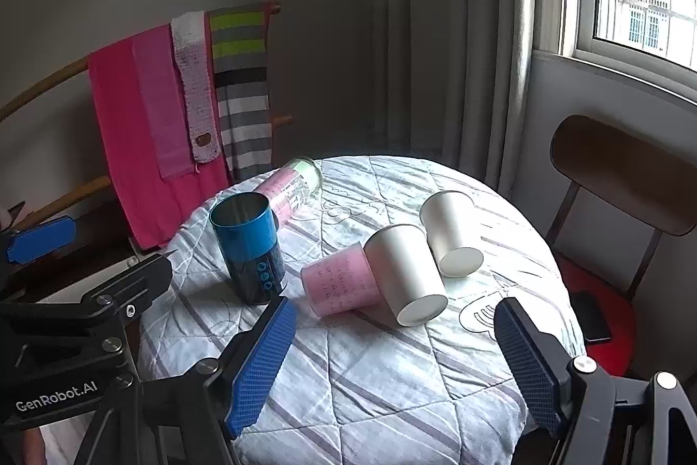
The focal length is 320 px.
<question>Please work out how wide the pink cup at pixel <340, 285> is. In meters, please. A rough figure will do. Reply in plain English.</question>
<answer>The width of the pink cup at pixel <340, 285> is 0.07 m.</answer>
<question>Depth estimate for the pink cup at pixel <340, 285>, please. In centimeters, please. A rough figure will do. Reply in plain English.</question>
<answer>Relative to the camera, the pink cup at pixel <340, 285> sits at a depth of 29 cm.</answer>
